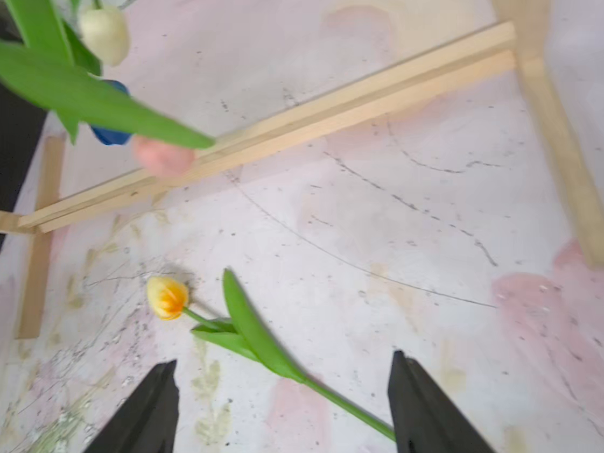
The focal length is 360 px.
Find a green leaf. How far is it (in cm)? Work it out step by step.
Position in the image: (250, 327)
Opposite edges: (223, 284), (288, 378)
Size in the image = √((288 − 223)² + (378 − 284)²) = 114 px
True size ≈ 9.1 cm
Distance = focal length × true size / size in the image = 360 × 9.1 / 114 = 28.7 cm
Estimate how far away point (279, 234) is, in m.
0.324
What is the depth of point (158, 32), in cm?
52.4
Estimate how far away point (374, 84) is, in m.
0.265
